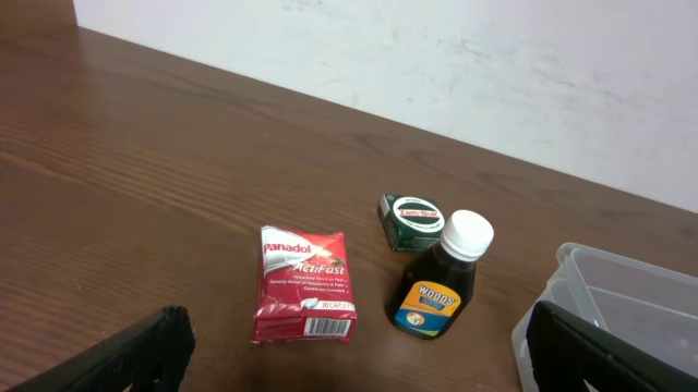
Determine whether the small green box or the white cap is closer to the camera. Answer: white cap
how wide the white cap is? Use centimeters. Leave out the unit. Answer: 3.0
